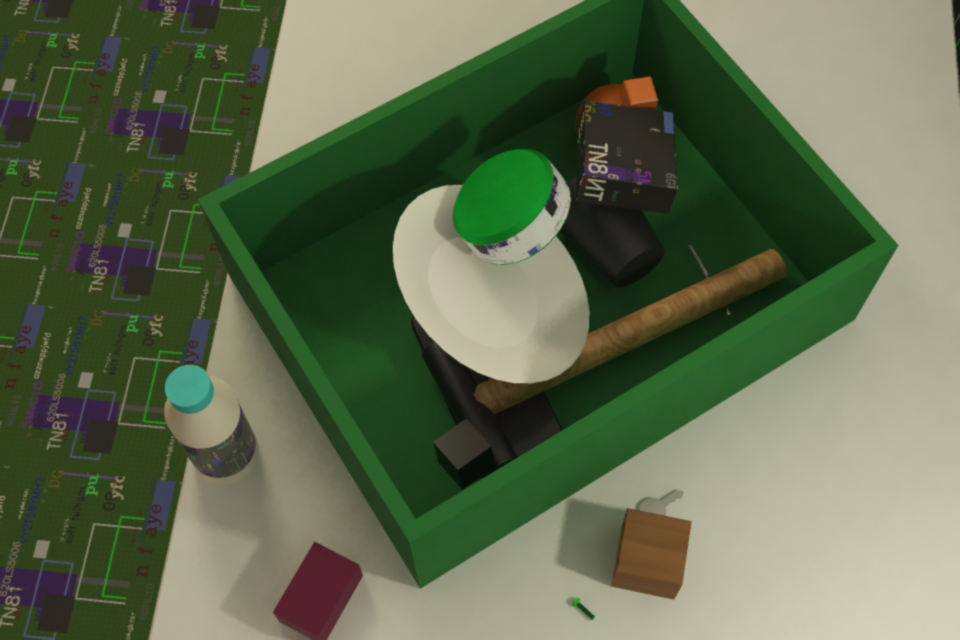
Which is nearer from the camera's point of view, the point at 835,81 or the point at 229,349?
the point at 229,349

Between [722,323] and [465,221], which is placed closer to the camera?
[465,221]

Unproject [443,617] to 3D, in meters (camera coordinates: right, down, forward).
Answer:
(-0.026, 0.211, 0.886)

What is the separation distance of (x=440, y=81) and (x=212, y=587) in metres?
0.409

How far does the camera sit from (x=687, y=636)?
87.8 centimetres

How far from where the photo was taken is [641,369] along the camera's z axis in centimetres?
96.5

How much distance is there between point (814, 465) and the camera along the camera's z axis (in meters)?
0.932

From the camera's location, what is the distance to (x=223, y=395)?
0.851 m

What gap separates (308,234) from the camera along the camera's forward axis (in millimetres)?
1001

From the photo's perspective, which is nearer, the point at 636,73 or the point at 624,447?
the point at 624,447

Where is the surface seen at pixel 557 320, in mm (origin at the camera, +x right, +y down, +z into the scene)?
(59, 0, 946)

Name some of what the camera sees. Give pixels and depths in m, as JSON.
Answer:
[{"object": "plate", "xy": [488, 299], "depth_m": 0.929}, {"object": "key", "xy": [658, 504], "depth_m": 0.917}]

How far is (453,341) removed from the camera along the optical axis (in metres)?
0.879

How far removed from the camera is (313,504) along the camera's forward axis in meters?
0.924

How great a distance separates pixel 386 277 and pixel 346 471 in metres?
0.165

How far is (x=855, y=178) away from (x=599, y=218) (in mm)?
242

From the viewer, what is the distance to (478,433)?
0.875 meters

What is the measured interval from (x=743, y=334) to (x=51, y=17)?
5.783ft
